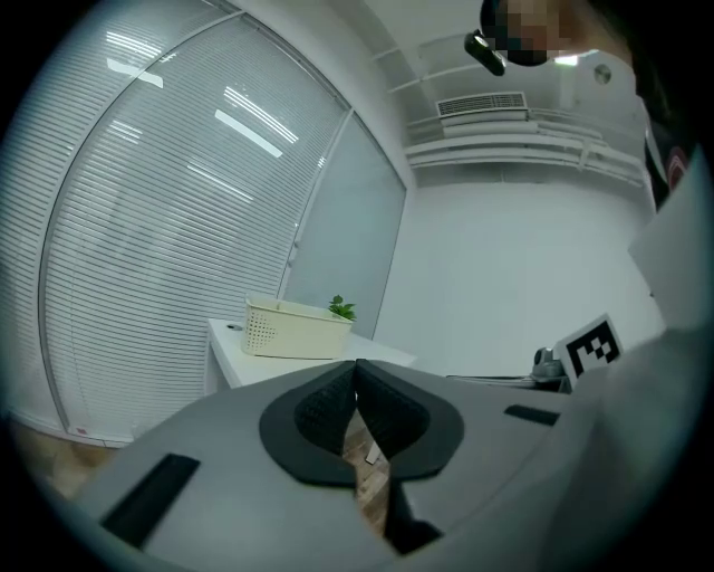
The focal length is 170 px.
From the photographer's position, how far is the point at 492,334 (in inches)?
47.54

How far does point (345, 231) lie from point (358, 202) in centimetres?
27.8

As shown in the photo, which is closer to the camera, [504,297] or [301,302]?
[301,302]

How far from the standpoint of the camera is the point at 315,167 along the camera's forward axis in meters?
0.86

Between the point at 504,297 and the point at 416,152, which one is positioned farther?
the point at 416,152

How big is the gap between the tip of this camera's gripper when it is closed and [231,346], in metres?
0.49

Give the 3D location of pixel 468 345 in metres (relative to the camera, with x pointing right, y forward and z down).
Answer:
(0.990, 1.286, 0.557)

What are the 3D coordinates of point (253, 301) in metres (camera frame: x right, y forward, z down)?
(-0.395, 0.588, 0.069)

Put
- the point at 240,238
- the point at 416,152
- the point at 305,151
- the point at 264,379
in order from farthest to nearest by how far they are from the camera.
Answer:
the point at 416,152 > the point at 305,151 > the point at 240,238 > the point at 264,379

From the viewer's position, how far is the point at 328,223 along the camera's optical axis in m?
1.01

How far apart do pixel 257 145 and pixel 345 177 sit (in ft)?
2.01

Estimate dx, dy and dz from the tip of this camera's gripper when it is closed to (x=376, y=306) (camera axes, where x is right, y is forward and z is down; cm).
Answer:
(18.7, 150.8, 17.6)

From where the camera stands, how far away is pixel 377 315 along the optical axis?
5.466 feet

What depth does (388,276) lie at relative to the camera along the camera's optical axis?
1.73m

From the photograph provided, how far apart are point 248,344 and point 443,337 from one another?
1512 mm

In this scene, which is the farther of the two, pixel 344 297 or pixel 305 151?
pixel 344 297

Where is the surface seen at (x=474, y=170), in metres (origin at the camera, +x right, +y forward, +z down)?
(1.464, 1.597, -1.398)

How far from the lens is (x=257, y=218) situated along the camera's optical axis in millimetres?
678

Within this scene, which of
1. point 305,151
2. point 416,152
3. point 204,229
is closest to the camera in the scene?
point 204,229

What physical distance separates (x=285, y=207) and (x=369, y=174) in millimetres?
846

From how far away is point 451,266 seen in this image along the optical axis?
1507mm

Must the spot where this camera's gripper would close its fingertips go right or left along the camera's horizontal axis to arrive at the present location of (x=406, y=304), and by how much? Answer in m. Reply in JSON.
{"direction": "right", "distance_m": 0.485}

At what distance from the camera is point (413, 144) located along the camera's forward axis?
176.0 centimetres

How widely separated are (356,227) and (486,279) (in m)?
1.27

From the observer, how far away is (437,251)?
159.7 cm

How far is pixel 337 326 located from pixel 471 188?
2.14 meters

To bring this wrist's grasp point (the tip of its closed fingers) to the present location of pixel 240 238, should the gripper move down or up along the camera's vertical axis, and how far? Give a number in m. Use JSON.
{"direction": "up", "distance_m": 0.248}
